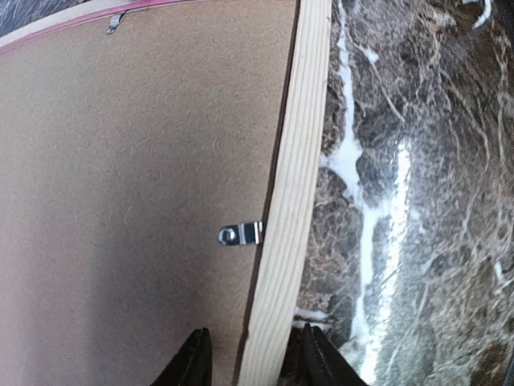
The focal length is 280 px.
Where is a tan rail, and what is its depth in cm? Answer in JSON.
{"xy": [296, 161], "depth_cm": 10.4}
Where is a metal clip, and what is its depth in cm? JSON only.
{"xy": [240, 233], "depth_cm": 10.3}
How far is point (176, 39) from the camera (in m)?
0.124
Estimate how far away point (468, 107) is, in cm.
10.2
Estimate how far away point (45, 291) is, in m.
0.113
